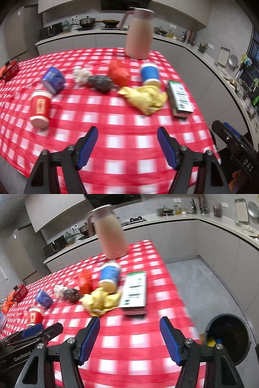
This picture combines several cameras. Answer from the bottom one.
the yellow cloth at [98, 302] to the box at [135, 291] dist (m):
0.095
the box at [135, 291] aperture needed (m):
0.058
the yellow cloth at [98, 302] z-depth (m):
0.274
